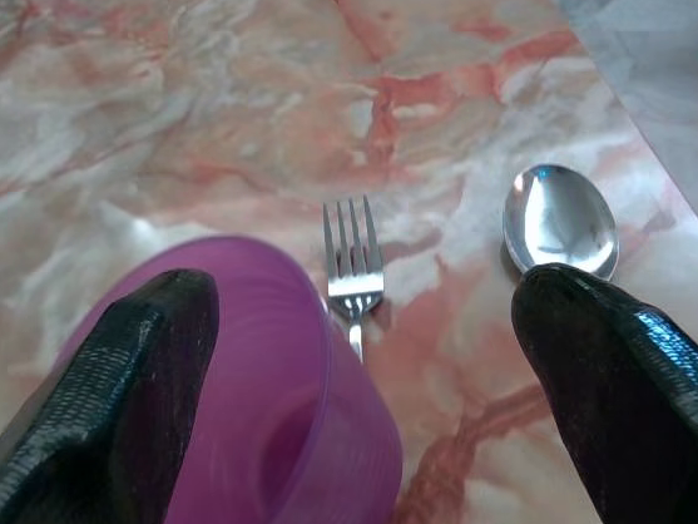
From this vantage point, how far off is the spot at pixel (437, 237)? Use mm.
Close to 227 millimeters.

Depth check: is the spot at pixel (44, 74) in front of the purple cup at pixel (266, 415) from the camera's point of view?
No

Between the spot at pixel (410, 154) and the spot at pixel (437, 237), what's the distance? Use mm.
Looks like 59 millimeters.

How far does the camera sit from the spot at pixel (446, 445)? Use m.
Roughly 0.171 meters from the viewpoint.

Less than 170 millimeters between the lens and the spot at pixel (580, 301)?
Yes

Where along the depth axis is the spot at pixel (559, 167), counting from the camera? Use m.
The camera is 0.212 meters from the spot at pixel (559, 167).

